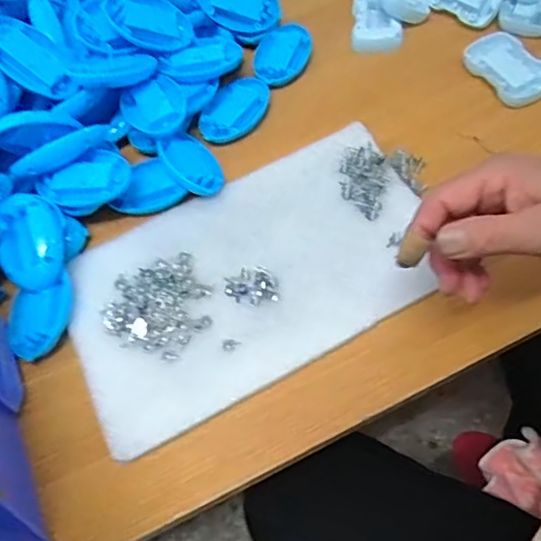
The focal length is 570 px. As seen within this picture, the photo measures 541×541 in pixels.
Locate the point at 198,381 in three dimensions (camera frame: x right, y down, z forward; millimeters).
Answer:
(-53, 84, 434)

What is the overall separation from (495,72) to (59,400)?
0.49m

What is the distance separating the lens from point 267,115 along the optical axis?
58.9cm

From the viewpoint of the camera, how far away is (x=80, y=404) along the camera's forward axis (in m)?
0.45

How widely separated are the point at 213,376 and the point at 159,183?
19.5cm

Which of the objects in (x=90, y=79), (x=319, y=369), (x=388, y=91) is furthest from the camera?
(x=388, y=91)

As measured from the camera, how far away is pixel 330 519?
0.57 m

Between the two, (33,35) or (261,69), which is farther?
(261,69)

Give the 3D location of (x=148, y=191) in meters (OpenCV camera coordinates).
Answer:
(-0.109, -0.071, 0.534)

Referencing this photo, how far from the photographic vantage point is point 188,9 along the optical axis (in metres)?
0.62

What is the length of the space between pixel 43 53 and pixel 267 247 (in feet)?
0.87

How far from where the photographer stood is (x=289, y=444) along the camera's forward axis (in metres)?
0.41

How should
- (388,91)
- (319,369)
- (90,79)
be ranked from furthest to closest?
1. (388,91)
2. (90,79)
3. (319,369)

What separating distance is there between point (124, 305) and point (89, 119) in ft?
0.67

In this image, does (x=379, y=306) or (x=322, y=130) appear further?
(x=322, y=130)

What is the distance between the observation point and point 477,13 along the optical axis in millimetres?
595

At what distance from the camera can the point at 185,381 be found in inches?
17.17

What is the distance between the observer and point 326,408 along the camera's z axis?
41.2 centimetres

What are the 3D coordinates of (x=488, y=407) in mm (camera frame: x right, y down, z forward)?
(449, 282, 1138)

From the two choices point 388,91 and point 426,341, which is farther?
point 388,91

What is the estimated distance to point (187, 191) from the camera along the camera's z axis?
1.713 feet

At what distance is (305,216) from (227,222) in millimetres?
69

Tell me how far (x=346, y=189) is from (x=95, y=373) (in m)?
0.26
